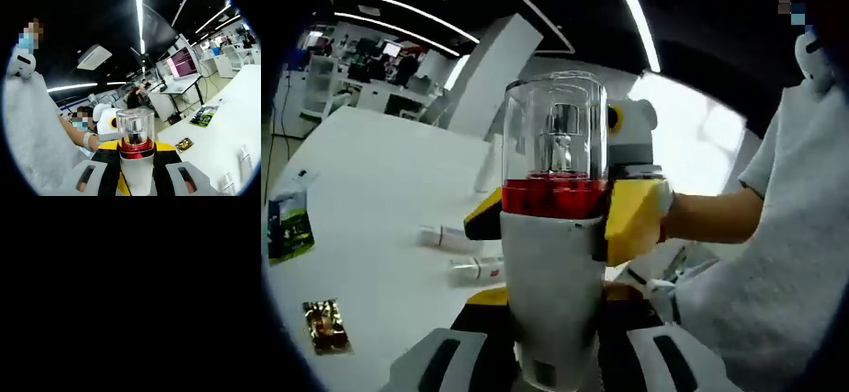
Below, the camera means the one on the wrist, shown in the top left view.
depth of the pump bottle @ (135, 135) (inches): 3.1
which nearer the gold sachet @ (184, 144) or the spot at (184, 163): spot at (184, 163)
the green-and-black packet @ (204, 115) depth value (inches): 12.7
